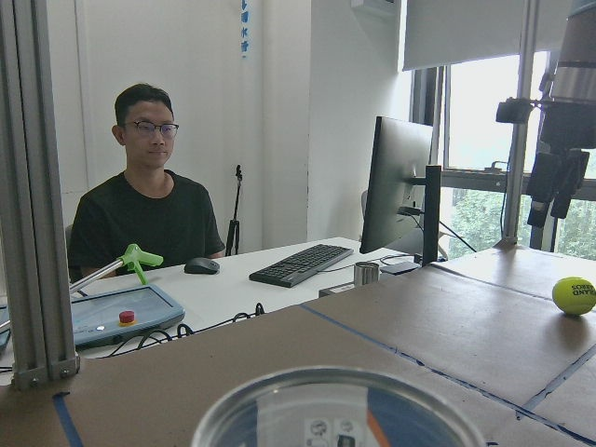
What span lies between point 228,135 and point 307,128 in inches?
26.09

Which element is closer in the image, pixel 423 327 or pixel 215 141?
pixel 423 327

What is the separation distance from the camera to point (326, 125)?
2.46 meters

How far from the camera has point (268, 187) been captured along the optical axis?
2663 mm

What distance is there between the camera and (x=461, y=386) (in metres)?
0.53

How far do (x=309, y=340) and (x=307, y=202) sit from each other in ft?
5.98

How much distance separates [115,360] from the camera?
57.3 cm

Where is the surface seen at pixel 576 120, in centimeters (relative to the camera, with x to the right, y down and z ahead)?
(36.0, -13.6, 55.8)

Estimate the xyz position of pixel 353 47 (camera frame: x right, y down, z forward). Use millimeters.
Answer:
(318, -1035, 2504)

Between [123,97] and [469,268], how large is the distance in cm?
112.9

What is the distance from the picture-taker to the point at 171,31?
97.84 inches

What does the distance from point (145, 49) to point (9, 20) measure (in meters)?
2.19

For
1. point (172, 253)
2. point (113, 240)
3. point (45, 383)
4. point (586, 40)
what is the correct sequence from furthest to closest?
1. point (172, 253)
2. point (113, 240)
3. point (586, 40)
4. point (45, 383)

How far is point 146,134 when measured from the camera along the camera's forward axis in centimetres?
133.6

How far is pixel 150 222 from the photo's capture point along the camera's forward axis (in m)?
1.38

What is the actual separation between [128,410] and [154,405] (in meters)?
0.03

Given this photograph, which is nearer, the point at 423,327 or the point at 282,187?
the point at 423,327

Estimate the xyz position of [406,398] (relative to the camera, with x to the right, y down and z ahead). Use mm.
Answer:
(125, 199, 501)

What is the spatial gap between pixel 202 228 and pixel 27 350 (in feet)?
3.37

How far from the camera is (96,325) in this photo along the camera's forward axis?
861 millimetres

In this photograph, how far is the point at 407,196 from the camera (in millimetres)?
1209

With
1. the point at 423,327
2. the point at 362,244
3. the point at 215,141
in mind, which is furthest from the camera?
the point at 215,141

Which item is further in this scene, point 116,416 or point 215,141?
point 215,141
